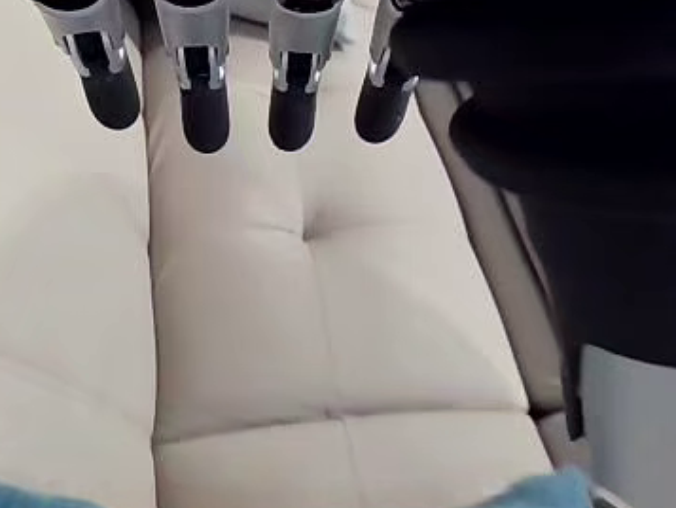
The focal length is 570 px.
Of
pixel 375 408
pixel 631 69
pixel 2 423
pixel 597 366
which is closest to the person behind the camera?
pixel 631 69

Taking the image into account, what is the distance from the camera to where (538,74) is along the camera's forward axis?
0.057m

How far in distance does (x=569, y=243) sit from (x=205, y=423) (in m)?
0.491

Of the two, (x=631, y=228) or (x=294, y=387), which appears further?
(x=294, y=387)

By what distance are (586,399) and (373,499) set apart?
44.9cm

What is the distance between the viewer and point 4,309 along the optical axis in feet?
1.050

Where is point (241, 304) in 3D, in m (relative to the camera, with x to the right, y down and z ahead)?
(-0.101, 0.052, 0.595)

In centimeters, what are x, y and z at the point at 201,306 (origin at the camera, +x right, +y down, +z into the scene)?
(-14.0, 5.3, 58.5)

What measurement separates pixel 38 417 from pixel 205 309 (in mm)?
262

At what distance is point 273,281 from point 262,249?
0.143 feet

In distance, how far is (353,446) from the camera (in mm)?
521

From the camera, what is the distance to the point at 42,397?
335mm

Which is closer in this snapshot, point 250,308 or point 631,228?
point 631,228

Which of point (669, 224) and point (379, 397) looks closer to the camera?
point (669, 224)

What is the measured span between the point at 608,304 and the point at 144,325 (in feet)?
1.584

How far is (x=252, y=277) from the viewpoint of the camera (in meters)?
0.615

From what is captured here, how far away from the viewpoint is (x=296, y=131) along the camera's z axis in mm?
195

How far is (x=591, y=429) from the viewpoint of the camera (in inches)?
3.28

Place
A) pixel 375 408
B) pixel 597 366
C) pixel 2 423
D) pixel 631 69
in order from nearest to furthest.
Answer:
pixel 631 69 → pixel 597 366 → pixel 2 423 → pixel 375 408

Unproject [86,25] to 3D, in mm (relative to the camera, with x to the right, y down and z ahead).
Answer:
(-59, -54, 130)

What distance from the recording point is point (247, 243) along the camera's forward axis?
2.102 feet

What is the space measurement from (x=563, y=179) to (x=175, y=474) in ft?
1.591

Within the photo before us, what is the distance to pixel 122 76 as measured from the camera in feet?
0.508
